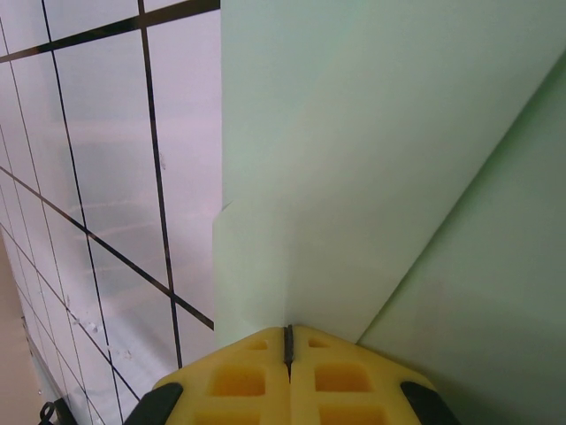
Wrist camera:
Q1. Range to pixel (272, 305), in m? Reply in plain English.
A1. The distance from the camera to pixel (272, 305) is 0.098 metres.

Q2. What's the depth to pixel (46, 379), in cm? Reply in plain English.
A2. The camera is separated from pixel (46, 379) by 54.6 centimetres.

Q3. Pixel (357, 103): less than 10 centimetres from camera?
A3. yep

